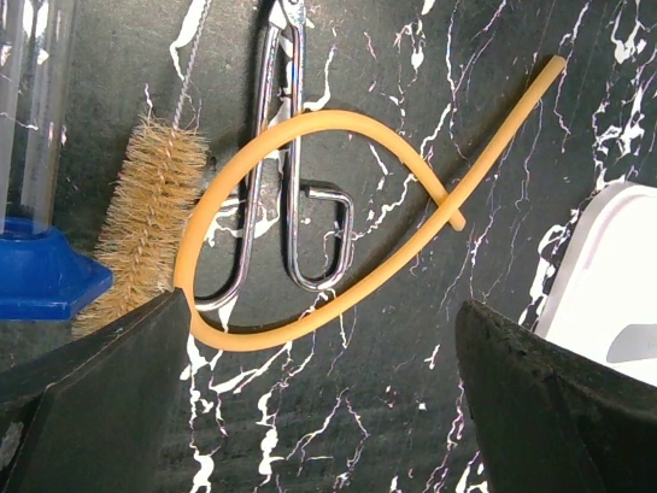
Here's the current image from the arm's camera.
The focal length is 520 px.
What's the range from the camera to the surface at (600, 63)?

Around 26.8 centimetres.

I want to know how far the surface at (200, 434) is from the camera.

Its depth is about 23.9 centimetres.

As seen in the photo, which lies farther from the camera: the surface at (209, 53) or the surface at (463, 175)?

Looks like the surface at (463, 175).

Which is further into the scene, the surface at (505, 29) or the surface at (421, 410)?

The surface at (421, 410) is deeper.

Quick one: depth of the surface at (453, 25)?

It's roughly 21.8 centimetres from the lens.

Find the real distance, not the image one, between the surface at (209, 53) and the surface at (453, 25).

The distance is about 10.6 centimetres.

